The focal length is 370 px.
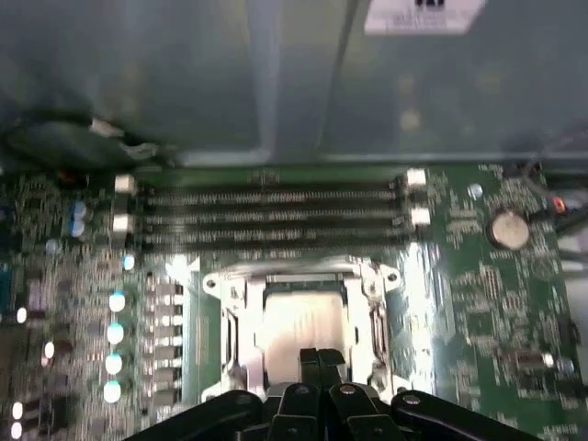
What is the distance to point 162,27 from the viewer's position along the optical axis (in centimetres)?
10.5

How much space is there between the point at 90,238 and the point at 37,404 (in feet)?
0.27

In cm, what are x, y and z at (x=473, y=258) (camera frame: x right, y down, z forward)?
(9.9, 1.8, 19.7)

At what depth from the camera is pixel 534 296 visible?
0.638ft

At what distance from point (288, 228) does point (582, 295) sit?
176mm

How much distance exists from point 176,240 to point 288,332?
0.244 ft

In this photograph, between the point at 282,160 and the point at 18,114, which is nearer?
the point at 18,114

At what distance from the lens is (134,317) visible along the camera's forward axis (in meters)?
0.18

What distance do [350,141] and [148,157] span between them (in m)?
0.10

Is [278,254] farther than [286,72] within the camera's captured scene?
Yes

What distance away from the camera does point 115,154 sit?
182 mm

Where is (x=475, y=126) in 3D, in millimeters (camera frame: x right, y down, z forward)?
(85, -46, 168)

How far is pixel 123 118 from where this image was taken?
155 mm

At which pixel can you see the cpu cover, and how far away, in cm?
(241,335), 17.8 cm

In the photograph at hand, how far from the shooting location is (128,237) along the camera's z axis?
0.570 ft

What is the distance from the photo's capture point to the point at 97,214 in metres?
0.19

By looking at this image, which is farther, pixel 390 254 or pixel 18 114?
pixel 390 254

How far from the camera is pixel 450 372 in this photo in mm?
184
